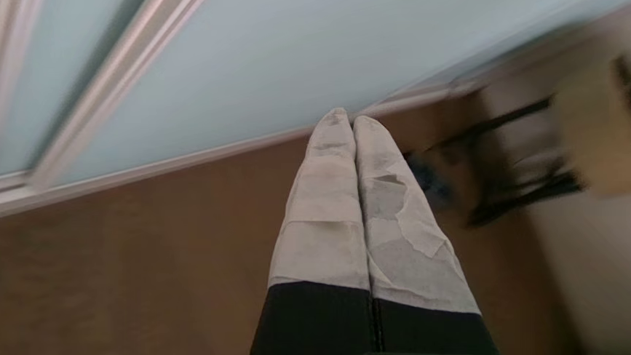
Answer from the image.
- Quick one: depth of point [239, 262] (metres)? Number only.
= 1.17
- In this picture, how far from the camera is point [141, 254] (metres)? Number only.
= 1.00
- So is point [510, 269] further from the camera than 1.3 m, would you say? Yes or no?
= Yes.
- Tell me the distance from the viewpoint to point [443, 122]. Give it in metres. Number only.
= 1.80
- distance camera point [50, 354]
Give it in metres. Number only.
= 0.85
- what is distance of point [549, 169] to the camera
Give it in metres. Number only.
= 1.77
